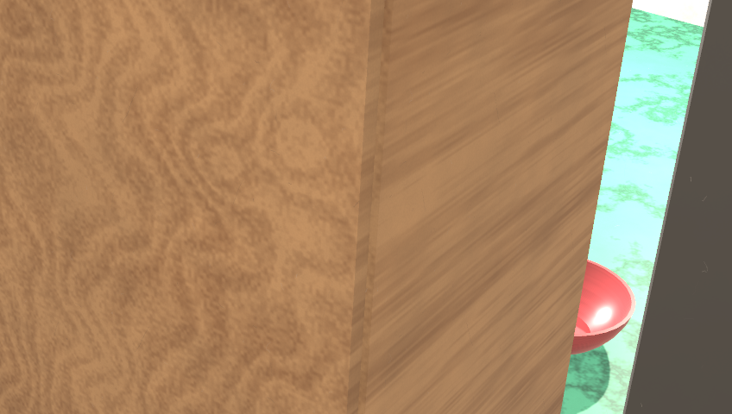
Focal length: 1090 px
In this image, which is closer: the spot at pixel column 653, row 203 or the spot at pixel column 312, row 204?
spot at pixel column 312, row 204
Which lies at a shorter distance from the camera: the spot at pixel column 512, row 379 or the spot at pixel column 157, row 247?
spot at pixel column 157, row 247
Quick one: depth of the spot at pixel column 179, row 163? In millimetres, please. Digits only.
451
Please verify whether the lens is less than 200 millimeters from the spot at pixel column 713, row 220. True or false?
False
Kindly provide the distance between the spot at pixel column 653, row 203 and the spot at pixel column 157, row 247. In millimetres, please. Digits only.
658
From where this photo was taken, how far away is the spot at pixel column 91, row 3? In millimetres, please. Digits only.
445
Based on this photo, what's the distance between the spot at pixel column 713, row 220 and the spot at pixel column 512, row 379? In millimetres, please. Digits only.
152
